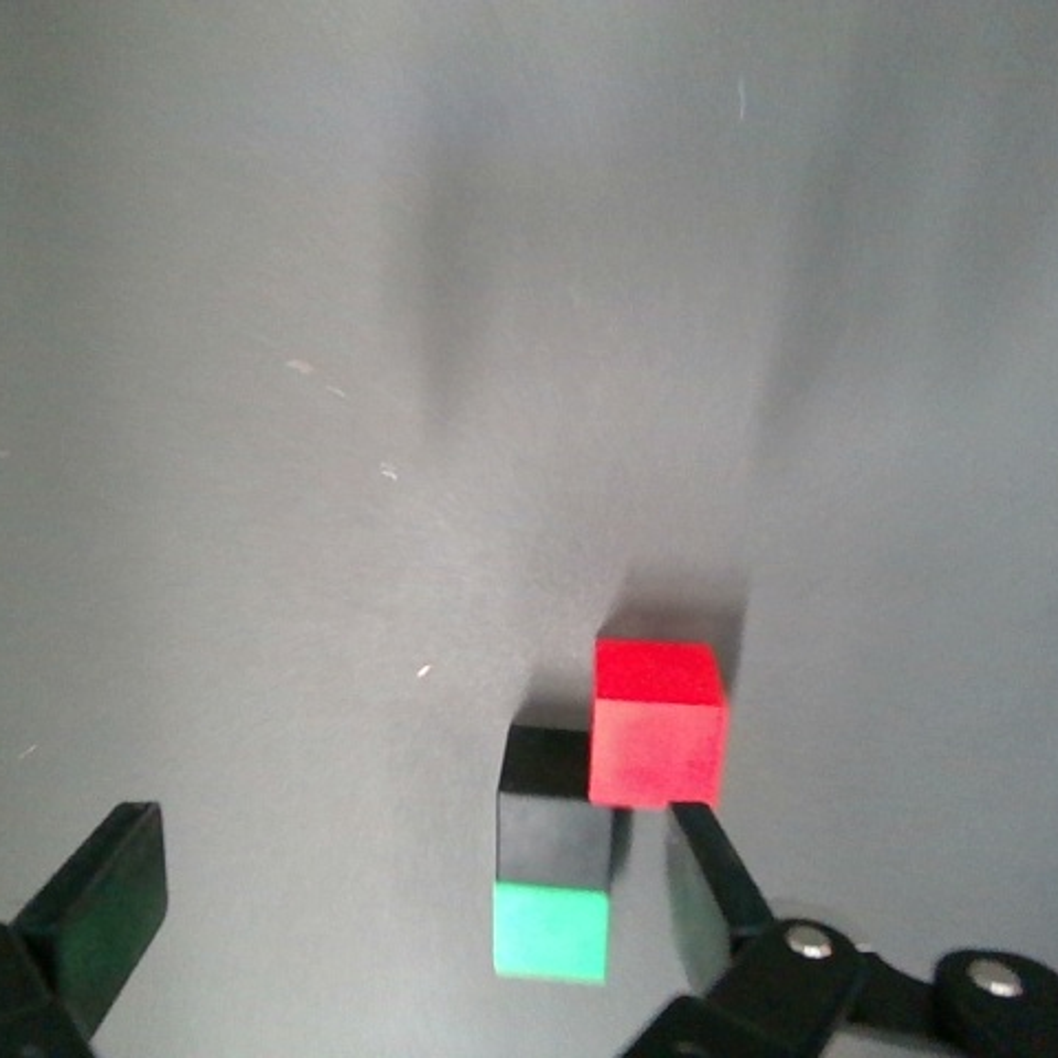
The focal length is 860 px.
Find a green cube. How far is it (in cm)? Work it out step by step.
Position in the image: (547, 931)
Opposite edges: (495, 927), (607, 937)
Span in the image = sqrt((607 - 495)**2 + (937 - 927)**2) = 112 px
Physical span ~ 3.4 cm
Distance = focal length * physical span / span in the image = 860 * 3.4 / 112 = 26.1 cm
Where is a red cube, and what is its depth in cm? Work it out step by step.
Position in the image: (660, 695)
Opposite edges: (654, 807), (663, 641)
Span in the image = sqrt((663 - 654)**2 + (807 - 641)**2) = 166 px
Physical span ~ 4.8 cm
Distance = focal length * physical span / span in the image = 860 * 4.8 / 166 = 24.9 cm
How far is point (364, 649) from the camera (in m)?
0.280
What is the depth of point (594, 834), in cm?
24.8
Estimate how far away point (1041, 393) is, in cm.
22.7
